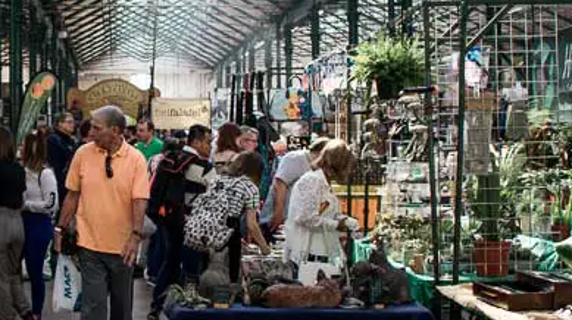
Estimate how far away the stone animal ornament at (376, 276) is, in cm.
613.7
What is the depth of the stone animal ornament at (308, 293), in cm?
594.1
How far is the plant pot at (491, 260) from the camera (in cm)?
697.7
